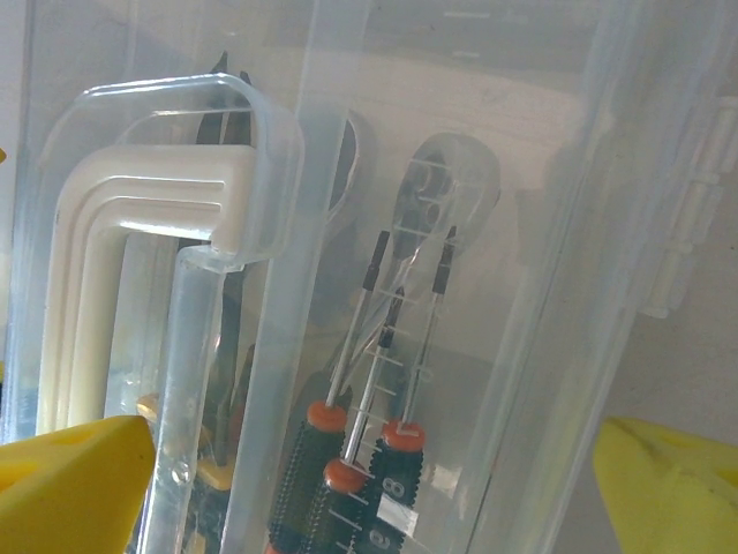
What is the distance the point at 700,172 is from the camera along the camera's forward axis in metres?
0.152

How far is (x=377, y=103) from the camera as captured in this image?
0.200 m

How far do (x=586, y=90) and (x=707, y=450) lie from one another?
0.436ft

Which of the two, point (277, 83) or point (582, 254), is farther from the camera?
point (277, 83)

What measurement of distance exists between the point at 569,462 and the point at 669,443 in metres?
0.112

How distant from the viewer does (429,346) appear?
198 mm

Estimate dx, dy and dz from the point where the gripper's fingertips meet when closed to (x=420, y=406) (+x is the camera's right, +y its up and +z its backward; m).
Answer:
(0.023, -0.025, -0.109)

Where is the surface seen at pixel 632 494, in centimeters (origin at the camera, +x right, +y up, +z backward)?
(4.9, -4.0, -8.2)

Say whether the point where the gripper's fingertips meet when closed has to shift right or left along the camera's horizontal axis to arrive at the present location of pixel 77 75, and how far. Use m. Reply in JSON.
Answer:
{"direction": "left", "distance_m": 0.190}

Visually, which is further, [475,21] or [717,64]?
[475,21]

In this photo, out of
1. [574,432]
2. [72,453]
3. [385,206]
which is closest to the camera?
[72,453]

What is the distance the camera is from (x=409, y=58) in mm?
192

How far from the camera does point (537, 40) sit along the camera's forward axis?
0.169 m

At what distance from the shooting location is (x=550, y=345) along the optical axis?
0.580 feet

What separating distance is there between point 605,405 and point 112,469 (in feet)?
0.538

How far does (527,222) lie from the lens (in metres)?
0.176

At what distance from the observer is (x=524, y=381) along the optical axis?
182 mm

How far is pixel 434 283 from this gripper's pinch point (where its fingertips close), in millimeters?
109

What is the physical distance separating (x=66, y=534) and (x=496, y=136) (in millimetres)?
175

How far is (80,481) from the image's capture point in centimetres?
7.3

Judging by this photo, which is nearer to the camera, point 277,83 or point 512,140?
point 512,140

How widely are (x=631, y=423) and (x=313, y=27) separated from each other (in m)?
0.199

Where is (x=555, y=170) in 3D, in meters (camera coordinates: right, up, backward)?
(0.071, 0.040, -0.170)

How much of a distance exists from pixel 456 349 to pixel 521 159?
0.081 m

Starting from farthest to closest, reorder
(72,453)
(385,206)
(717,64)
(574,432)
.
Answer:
(385,206) > (574,432) > (717,64) > (72,453)

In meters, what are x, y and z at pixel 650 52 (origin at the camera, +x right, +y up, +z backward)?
(0.098, 0.077, -0.154)

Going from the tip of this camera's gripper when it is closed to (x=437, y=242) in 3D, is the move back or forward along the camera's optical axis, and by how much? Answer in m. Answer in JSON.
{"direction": "forward", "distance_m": 0.098}
